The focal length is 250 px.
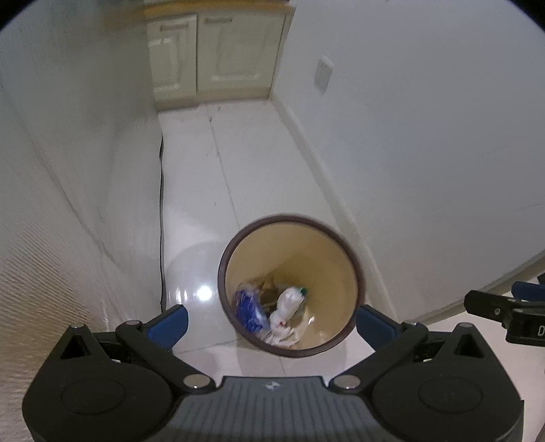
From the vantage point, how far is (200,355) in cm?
56.6

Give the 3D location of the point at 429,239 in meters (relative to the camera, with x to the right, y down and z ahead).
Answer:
(0.337, -0.018, 0.472)

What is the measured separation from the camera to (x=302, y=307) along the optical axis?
621 mm

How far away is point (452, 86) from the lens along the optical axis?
0.303 metres

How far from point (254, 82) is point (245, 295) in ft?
3.157

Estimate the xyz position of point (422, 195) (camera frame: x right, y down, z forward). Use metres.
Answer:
(0.320, -0.111, 0.465)

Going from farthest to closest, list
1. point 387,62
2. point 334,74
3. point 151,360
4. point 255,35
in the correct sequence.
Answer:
point 255,35
point 334,74
point 387,62
point 151,360

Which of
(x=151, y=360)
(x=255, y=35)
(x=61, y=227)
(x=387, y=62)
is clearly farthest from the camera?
(x=255, y=35)

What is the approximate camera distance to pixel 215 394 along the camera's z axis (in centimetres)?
5.5

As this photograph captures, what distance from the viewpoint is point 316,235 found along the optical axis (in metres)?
0.478

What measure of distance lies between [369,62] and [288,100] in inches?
20.05

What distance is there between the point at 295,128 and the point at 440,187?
67.4 centimetres

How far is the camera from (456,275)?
1.347 ft

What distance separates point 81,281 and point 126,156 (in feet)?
0.980

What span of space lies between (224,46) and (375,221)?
2.918ft

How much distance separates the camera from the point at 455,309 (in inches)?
17.31

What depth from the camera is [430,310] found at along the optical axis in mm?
490

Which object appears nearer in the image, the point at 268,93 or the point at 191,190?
the point at 191,190

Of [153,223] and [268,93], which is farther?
[268,93]

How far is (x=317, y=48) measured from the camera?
2.108 feet

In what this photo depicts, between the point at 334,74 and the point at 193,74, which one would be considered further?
the point at 193,74

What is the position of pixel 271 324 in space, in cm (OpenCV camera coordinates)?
(-0.1, 17.9, 57.3)

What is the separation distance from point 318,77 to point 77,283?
861 mm
